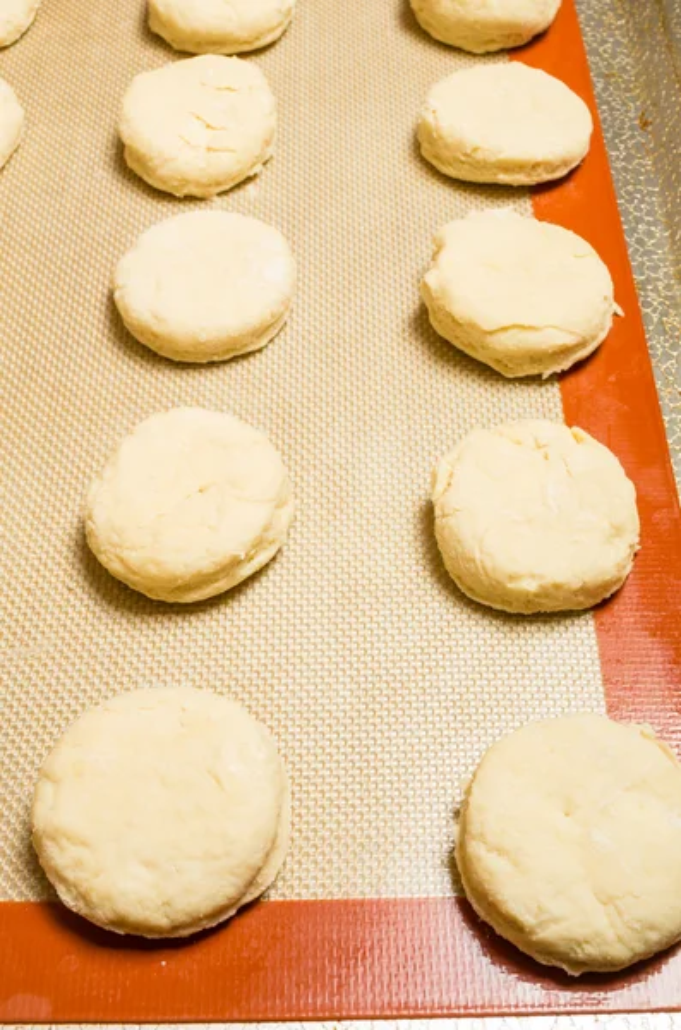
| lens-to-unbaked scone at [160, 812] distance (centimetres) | 32.7 |
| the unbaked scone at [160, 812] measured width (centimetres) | 6.1 |
